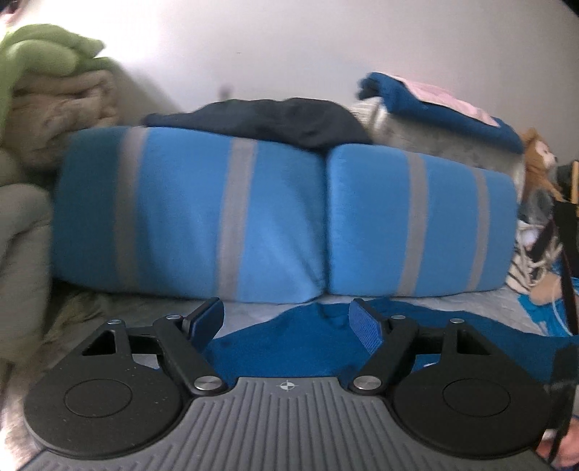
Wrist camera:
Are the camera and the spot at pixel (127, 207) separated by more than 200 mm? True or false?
true

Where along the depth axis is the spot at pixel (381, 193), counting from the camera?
It's roughly 511 mm from the lens.

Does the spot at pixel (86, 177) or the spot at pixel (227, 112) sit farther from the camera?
That would be the spot at pixel (227, 112).

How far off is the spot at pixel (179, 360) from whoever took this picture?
69 mm, roughly.

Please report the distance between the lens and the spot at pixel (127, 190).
Around 404 mm.

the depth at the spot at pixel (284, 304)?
Roughly 523 mm from the viewpoint.

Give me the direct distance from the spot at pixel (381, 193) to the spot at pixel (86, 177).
Approximately 576 mm.

